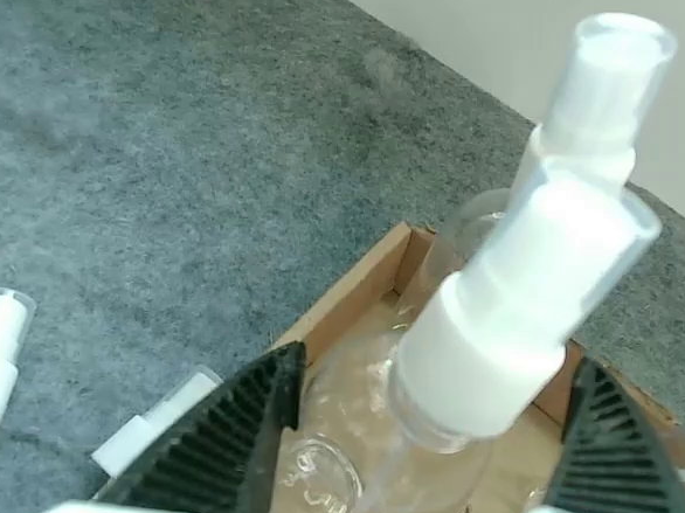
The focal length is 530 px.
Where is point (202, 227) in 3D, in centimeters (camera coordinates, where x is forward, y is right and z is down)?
(22.3, -5.9, -1.2)

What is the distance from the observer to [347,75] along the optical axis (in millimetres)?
292

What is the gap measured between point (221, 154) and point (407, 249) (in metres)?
0.103

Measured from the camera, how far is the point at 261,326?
0.205m

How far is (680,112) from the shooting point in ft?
0.839

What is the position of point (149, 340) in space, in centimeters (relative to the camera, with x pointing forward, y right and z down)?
(19.4, -7.0, 3.1)

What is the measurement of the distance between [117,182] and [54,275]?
1.89 inches

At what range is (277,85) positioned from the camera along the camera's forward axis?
277mm

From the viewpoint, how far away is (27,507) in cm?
15.9

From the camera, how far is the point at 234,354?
0.646ft

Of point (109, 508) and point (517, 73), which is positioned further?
point (517, 73)

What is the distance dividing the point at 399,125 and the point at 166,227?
13.2cm

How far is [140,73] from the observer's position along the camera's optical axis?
261 millimetres

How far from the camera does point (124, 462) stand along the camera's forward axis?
15.4 cm

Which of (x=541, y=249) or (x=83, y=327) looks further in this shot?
(x=83, y=327)

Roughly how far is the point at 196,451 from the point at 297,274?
136 mm
